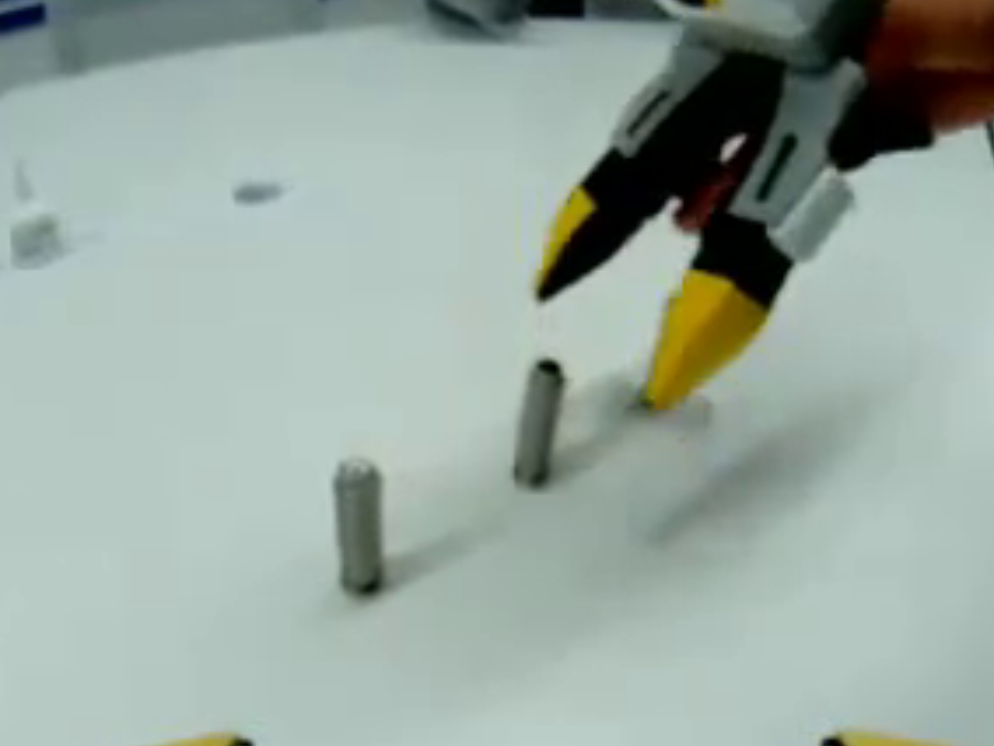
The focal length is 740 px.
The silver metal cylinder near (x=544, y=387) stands 5.5 centimeters high.
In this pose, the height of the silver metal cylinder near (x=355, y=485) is 5.7 centimeters.
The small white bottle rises 4.1 centimeters from the tabletop.
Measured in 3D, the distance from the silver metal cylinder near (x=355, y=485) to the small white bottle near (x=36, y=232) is 33.1 centimeters.
